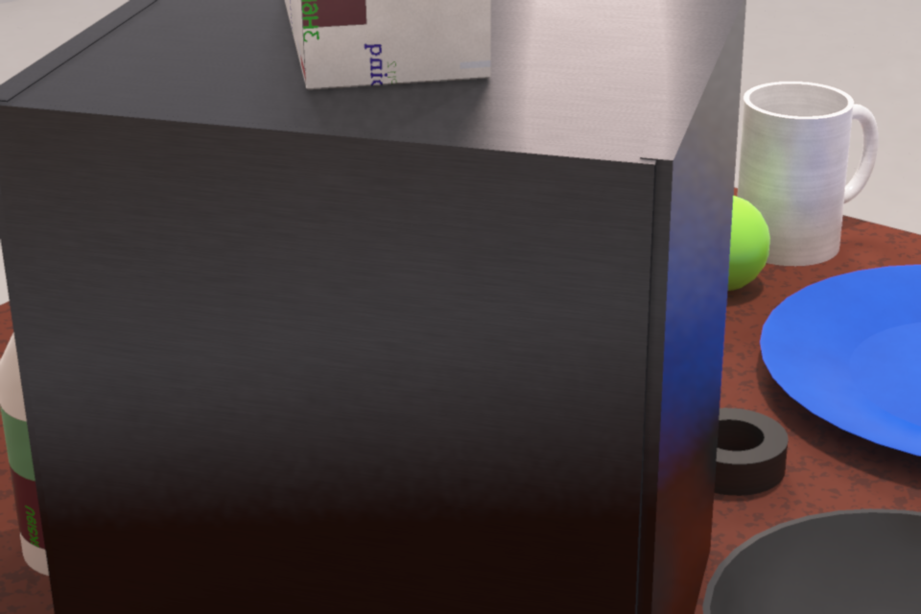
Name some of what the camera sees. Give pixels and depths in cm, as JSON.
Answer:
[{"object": "mug", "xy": [802, 165], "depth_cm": 108.0}]

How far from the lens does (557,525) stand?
0.609m

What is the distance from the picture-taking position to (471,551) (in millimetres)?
624

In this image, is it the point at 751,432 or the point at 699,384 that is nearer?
the point at 699,384

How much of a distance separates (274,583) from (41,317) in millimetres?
134

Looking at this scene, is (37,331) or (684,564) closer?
(37,331)

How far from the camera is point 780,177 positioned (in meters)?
1.087

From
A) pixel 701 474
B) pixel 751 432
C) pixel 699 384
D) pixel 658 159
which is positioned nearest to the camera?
pixel 658 159

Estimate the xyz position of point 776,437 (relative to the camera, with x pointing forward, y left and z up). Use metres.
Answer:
(0.883, -0.163, -0.067)

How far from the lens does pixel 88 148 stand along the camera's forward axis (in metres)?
0.592

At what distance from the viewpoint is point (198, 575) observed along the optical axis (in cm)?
66.5

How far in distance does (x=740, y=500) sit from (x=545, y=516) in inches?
11.08

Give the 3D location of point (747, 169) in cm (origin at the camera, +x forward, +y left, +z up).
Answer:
(110.4, -18.5, 8.9)

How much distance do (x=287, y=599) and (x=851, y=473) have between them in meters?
0.355

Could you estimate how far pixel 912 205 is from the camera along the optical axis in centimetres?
318.9

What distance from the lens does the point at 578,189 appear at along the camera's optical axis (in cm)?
55.0

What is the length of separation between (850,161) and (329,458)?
9.524 feet

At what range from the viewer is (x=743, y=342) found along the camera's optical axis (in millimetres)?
1017
